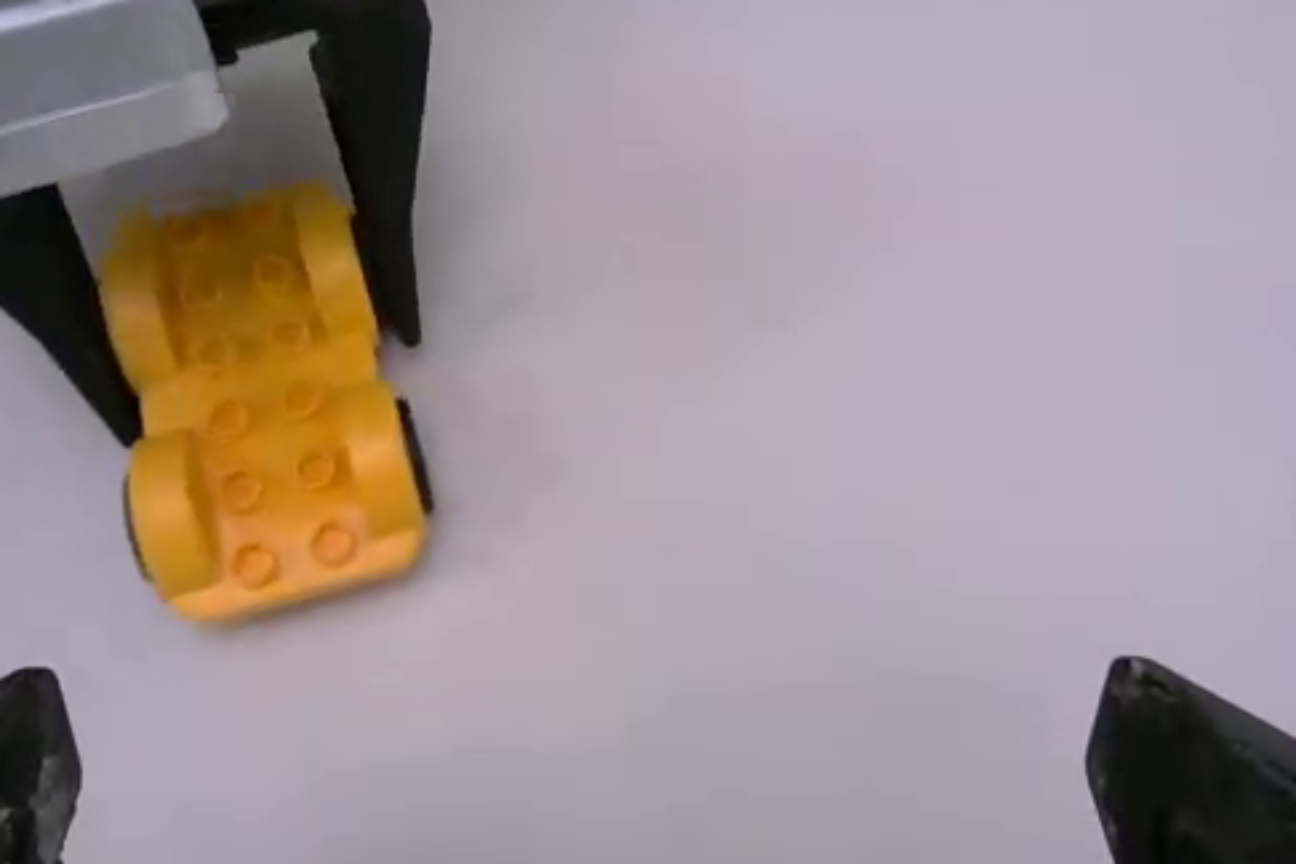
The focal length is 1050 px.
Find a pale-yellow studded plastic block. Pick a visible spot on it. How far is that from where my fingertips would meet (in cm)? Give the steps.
Where the fingertips would meet: pixel (586, 723), depth ~ 9.5 cm
Pale-yellow studded plastic block: pixel (270, 486), depth ~ 21.6 cm
Forward = object depth - fingertip depth = 21.6 - 9.5 = 12.1 cm
Right of the fingertips ~ -6.5 cm
Down from the fingertips ~ -0.5 cm
Straight-line distance = sqrt(forward**2 + right**2 + down**2) = sqrt(12.1**2 + (-6.5)**2 + (-0.5)**2) = 13.7 cm
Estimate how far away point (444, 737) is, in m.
0.220
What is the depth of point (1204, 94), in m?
0.316
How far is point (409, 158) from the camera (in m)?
0.220
